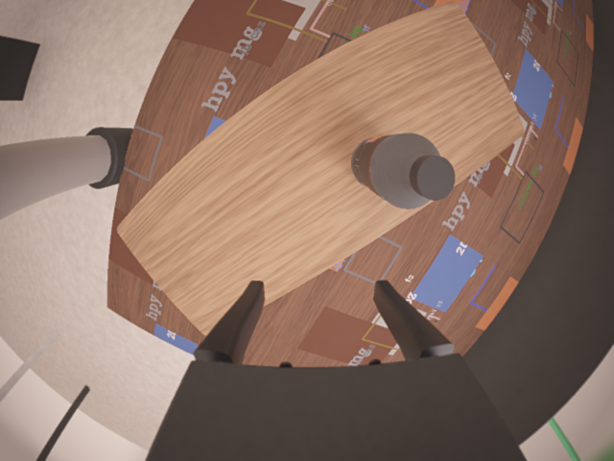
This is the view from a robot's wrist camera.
Input: Compute the depth of the bottle at (403, 169) in camera coordinates. No need to be exact.
Output: Approximately 17 centimeters.
Input: Compute the depth of pixel (503, 379) in camera coordinates. No need to be exact.
Output: Approximately 38 centimeters.
Input: Compute the depth of pixel (122, 323) in camera coordinates. No need to be exact.
Output: Approximately 137 centimeters.
